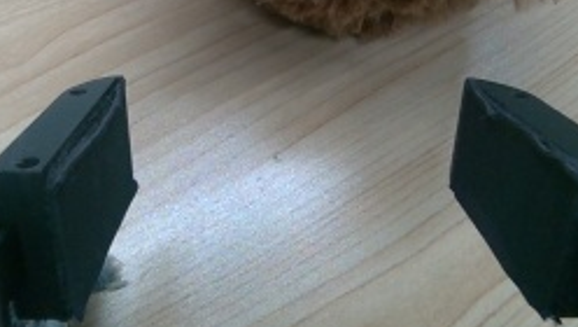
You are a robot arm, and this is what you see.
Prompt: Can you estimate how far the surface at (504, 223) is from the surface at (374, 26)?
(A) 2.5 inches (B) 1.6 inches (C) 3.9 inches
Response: (C) 3.9 inches

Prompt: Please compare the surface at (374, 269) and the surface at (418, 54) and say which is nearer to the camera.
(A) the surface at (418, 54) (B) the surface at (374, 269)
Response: (B) the surface at (374, 269)

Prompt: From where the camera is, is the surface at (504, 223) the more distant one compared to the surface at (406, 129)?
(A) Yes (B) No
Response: (B) No

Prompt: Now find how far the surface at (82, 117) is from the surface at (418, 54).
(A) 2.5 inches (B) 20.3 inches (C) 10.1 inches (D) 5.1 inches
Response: (D) 5.1 inches

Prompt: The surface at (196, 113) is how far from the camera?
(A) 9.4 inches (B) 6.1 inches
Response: (B) 6.1 inches

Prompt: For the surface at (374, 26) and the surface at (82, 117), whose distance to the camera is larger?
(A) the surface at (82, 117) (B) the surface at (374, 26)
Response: (B) the surface at (374, 26)

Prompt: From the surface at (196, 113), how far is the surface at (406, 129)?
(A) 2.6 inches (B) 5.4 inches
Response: (A) 2.6 inches

